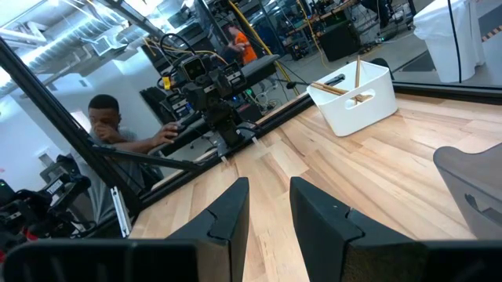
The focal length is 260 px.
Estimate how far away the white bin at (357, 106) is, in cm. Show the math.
Physical size ≈ 13.1 cm
Edge pixels: (322, 113), (390, 79)
Apparent size = √((390 - 322)² + (113 - 79)²) = 76 px
Depth = focal length · physical size / apparent size = 260 · 13.1 / 76 = 44.8 cm
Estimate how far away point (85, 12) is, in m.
3.687
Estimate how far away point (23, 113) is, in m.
3.298
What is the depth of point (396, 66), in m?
2.912
